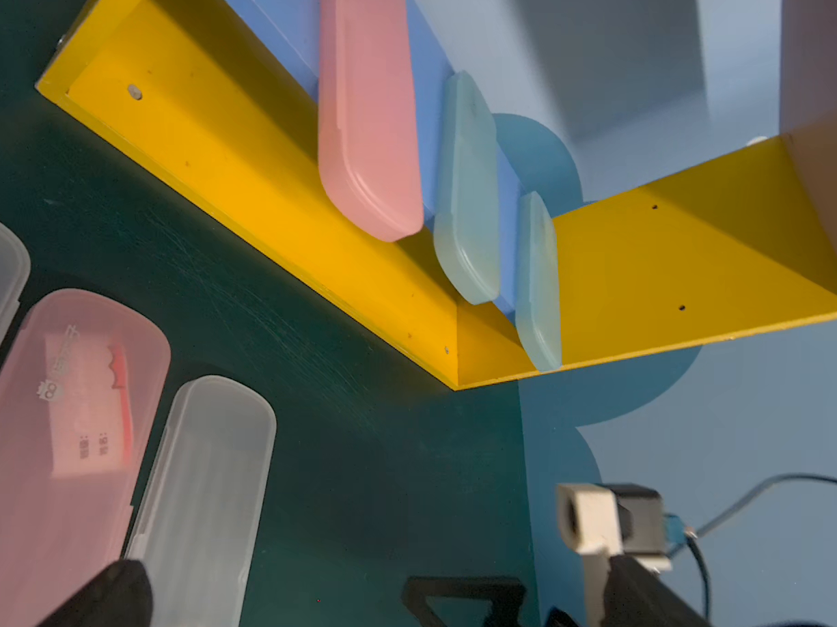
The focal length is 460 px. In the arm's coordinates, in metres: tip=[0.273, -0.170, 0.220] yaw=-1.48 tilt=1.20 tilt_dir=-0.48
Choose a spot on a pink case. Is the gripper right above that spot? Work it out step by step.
Pink case: at (33, 518)
Where the gripper would land: (11, 550)
Error right in the picture ≈ 0.005 m
Error up in the picture ≈ 0.013 m
Picture right, in the arm's axes = (cos(yaw), sin(yaw)) = (cos(-1.48), sin(-1.48)) = (0.091, -0.996)
Picture up, in the arm's axes = (-sin(yaw), cos(yaw)) = (0.996, 0.091)
Move = error right * picture right + error up * picture up = 0.005 * (0.091, -0.996) + 0.013 * (0.996, 0.091) = (0.013, -0.004) m
Goal = tip + move = (0.273, -0.170) + (0.013, -0.004) = (0.286, -0.174) m
Length of the move = sqrt(0.013^2 + (-0.004)^2) = 0.014 m
Lined up (within 0.02 m)? 0.014 < 0.02, so yes
